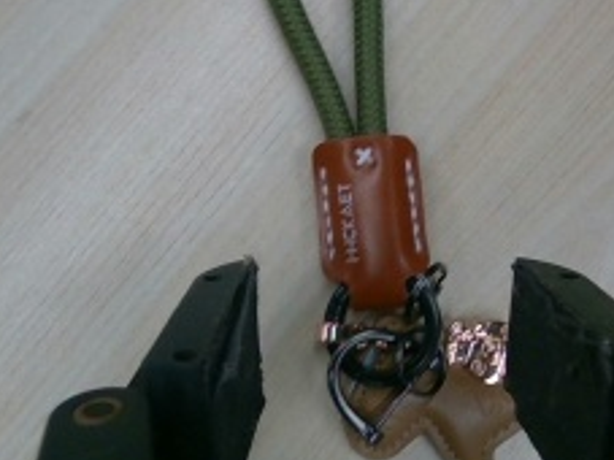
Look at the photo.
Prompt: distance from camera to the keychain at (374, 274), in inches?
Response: 5.3

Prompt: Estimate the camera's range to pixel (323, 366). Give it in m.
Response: 0.146

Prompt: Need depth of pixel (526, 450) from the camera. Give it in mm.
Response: 147

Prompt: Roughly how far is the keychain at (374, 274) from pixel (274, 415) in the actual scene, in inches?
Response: 1.7

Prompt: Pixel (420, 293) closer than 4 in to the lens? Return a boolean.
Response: False

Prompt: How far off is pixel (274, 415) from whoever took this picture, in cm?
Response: 14.5

